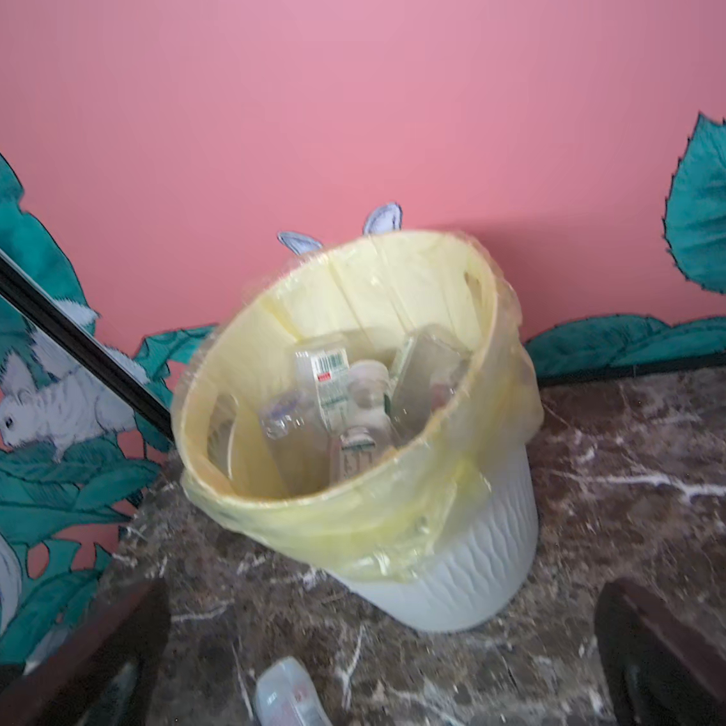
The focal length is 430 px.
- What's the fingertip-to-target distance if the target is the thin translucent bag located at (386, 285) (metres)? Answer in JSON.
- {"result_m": 0.36}
